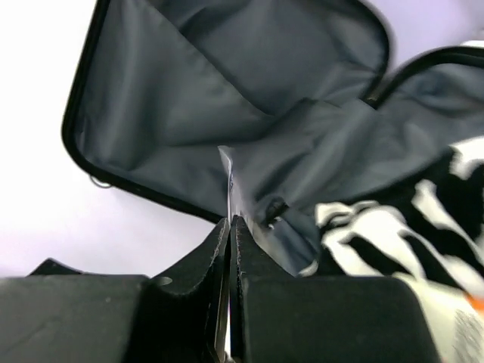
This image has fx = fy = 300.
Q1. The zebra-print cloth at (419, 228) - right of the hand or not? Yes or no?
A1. Yes.

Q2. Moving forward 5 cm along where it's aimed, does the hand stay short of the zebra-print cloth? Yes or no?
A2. Yes.

